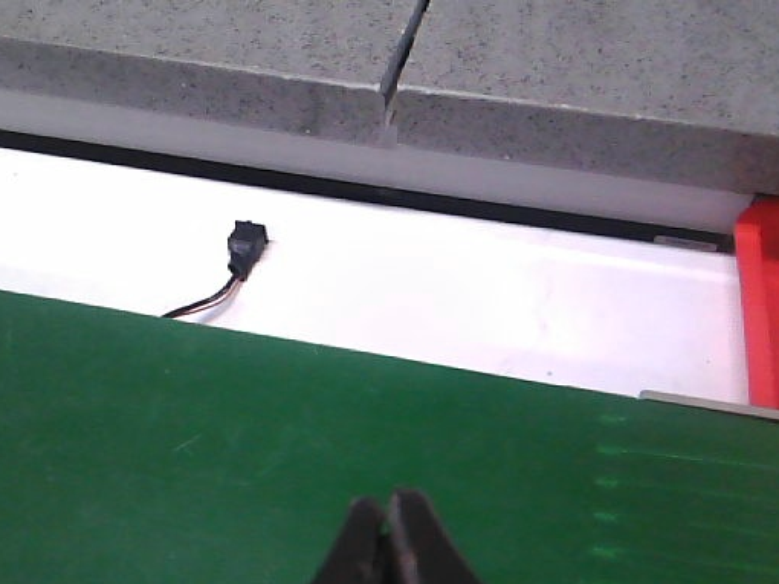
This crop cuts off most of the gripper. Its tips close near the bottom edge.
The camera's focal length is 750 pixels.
Operator: Is the black plug left or right of the robot hand?
Robot: left
Operator: How far does the hand have to reach forward to get level with the black plug in metres? Digits only.
Robot: 0.366
